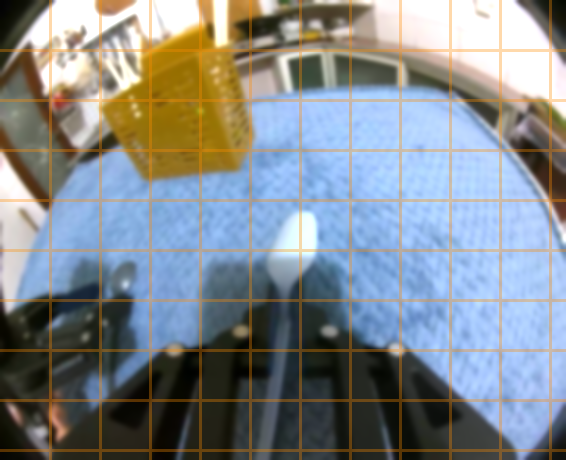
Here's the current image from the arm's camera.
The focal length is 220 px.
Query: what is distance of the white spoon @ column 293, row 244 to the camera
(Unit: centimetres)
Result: roughly 13.1 cm
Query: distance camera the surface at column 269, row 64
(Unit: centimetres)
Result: roughly 93.0 cm
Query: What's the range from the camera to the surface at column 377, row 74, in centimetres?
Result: roughly 78.7 cm
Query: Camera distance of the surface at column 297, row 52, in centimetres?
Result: roughly 88.4 cm
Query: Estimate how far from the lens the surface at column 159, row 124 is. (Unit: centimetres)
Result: roughly 17.7 cm
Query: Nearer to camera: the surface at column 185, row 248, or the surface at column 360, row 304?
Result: the surface at column 360, row 304
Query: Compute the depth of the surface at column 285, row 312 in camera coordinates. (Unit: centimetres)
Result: roughly 11.7 cm
